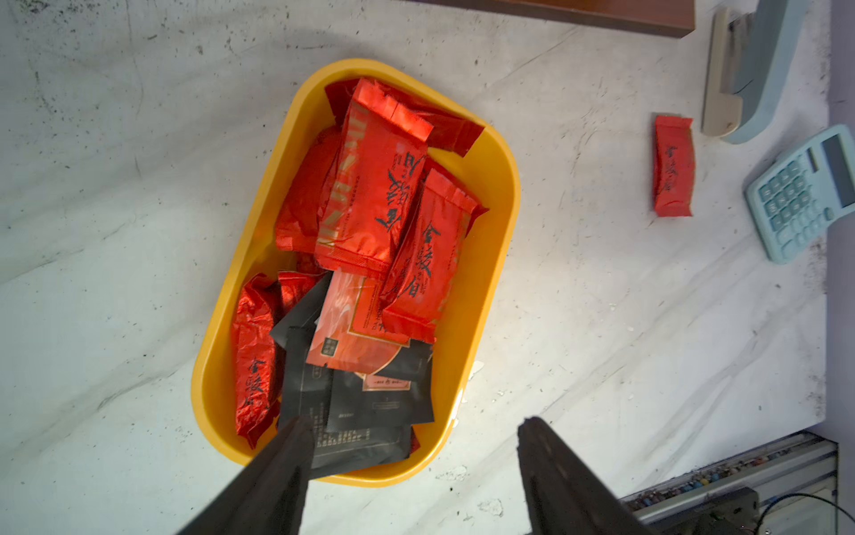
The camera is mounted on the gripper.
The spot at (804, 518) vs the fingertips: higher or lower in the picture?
lower
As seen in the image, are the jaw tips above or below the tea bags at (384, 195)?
below
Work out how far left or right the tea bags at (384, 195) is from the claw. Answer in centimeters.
left 2.2
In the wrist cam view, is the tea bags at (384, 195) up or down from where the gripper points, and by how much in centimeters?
up 3.9
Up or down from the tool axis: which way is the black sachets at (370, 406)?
down
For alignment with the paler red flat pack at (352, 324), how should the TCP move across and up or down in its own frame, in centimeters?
left 4.2, down 2.9
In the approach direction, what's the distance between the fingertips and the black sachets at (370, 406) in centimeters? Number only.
7.3
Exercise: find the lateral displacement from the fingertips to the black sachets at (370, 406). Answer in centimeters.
left 3.2
